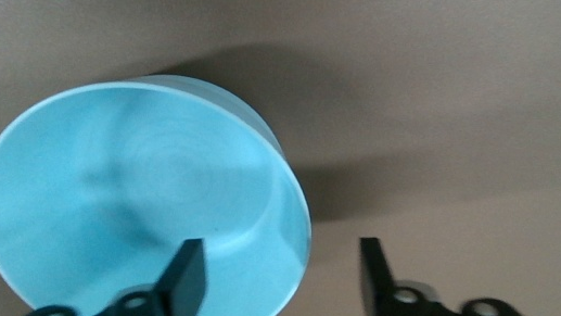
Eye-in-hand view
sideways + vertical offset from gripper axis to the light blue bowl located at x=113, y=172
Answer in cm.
8 cm to the left / 3 cm up
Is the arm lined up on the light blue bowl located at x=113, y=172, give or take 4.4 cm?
no
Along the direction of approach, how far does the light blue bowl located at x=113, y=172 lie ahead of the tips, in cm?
3 cm
